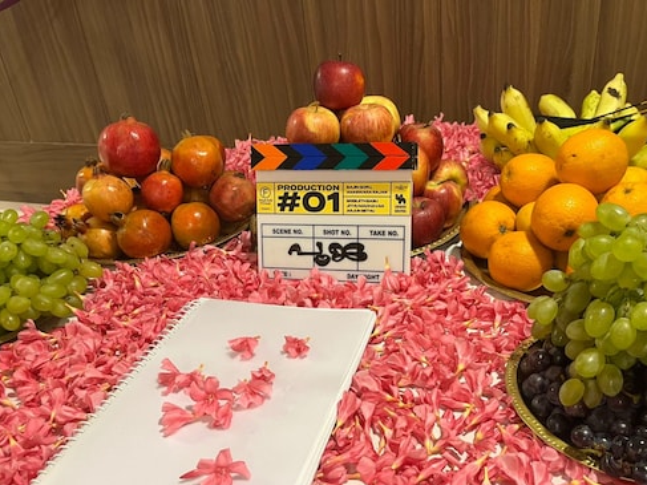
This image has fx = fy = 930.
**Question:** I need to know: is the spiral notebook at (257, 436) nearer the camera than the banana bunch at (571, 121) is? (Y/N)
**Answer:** Y

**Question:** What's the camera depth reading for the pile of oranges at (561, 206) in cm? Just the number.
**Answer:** 96.5

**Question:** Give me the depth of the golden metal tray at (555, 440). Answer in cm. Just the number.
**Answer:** 80.9

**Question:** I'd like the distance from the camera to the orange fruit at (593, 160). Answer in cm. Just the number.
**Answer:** 98.7

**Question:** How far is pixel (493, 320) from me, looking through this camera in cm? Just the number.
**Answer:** 97.9

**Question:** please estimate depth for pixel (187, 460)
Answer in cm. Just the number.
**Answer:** 80.2

